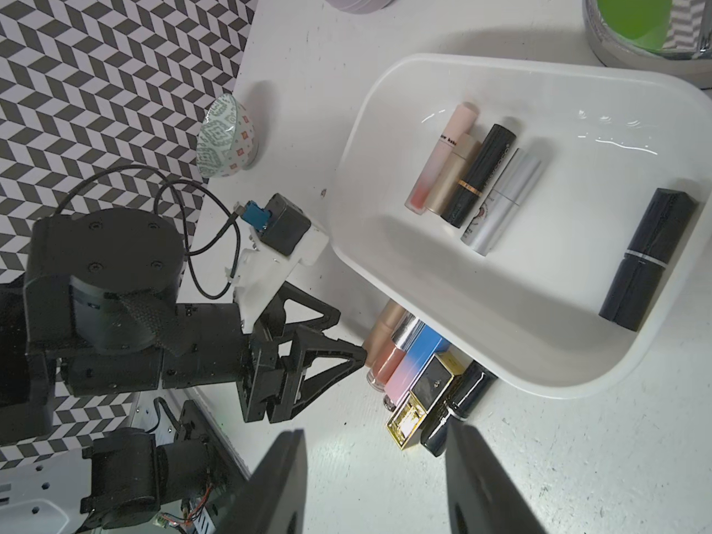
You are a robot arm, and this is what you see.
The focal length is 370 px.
Needed: the hand-frame displacement taking the fingertips to the white storage box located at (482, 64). Reply in plain English.
8.3 cm right, 7.0 cm up and 21.0 cm forward, relative to the hand.
